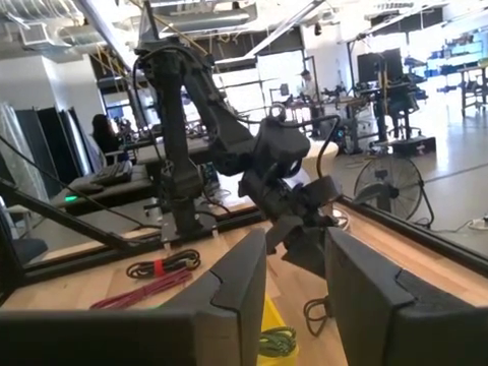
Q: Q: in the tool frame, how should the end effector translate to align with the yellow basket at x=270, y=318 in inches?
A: 0.3 in to the left, then 8.3 in down
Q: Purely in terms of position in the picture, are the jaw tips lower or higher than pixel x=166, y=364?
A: higher
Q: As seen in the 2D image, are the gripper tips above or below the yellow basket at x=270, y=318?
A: above
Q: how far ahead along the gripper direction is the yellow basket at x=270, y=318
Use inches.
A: 7.6 in
